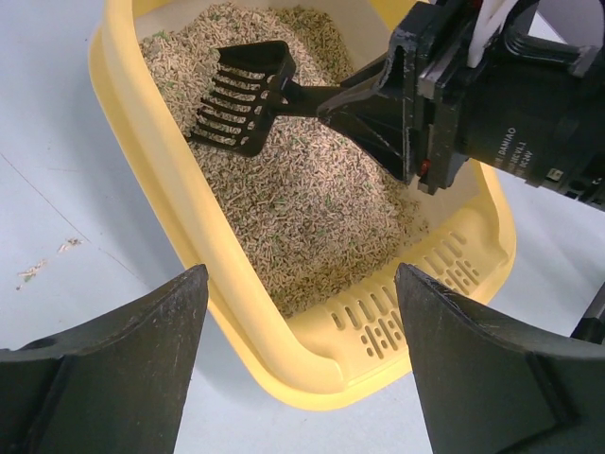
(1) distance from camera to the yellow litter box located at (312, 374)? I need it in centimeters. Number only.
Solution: 25.0
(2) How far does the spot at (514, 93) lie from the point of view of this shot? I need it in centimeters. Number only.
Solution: 14.8
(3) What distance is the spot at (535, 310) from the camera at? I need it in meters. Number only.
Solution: 0.426
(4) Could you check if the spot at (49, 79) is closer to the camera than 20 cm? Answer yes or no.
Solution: no
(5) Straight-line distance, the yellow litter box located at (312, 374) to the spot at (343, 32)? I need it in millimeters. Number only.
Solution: 351
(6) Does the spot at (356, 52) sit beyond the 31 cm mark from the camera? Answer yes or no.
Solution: yes
